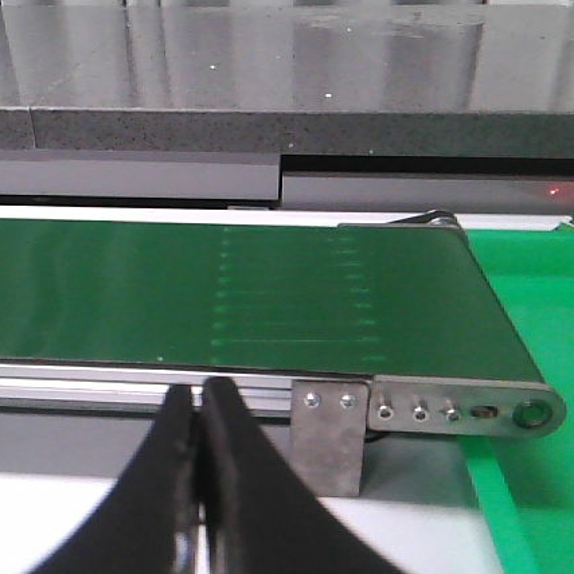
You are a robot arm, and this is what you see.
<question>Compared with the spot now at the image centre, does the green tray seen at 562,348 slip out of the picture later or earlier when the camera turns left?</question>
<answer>earlier</answer>
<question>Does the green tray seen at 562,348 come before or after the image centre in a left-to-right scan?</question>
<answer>after</answer>
